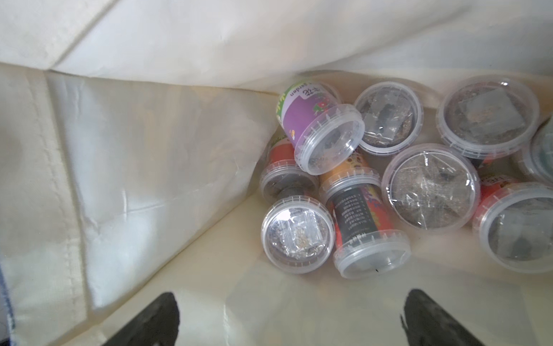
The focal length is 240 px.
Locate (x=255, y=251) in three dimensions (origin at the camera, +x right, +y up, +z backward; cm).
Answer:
(-2.0, -7.1, -23.7)

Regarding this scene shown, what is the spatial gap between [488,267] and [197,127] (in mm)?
278

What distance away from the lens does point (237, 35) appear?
4.37 inches

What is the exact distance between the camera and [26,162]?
106 millimetres

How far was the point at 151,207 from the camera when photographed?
167 mm

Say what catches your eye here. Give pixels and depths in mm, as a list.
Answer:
- purple-labelled jar [316,129]: 193 mm

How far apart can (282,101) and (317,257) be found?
0.463 ft

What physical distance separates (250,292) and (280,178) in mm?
110

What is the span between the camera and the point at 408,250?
201mm

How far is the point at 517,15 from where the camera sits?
13.7cm

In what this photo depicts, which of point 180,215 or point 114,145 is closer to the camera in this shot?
point 114,145

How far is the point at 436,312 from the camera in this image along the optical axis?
76 mm

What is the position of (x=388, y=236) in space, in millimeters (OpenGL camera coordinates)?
(94, -49, -196)

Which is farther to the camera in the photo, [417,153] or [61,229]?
[417,153]

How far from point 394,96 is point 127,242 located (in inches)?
9.80

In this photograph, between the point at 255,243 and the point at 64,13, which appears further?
the point at 255,243

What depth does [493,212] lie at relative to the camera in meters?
0.180

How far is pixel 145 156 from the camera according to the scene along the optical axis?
6.12 inches
